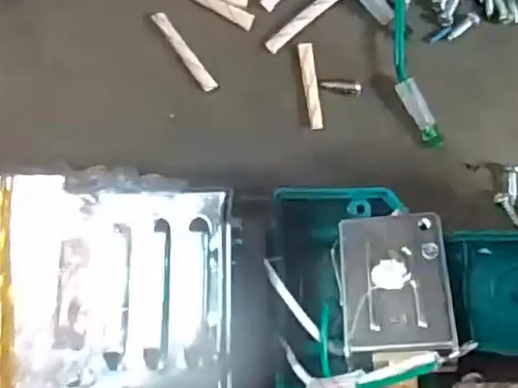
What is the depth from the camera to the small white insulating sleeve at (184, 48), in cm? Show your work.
Edge pixels: (154, 13), (212, 90)
Real size parallel to the image plane: about 3.2 cm
Apparent size = sqrt((212 - 154)^2 + (90 - 13)^2) = 96 px
Focal length: about 650 px
Depth = focal length * real size / apparent size = 650 * 3.2 / 96 = 21.7 cm
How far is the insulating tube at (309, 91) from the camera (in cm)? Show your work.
Edge pixels: (304, 43), (317, 130)
Real size parallel to the image plane: about 3.0 cm
Apparent size = sqrt((317 - 304)^2 + (130 - 43)^2) = 88 px
Depth = focal length * real size / apparent size = 650 * 3.0 / 88 = 22.2 cm
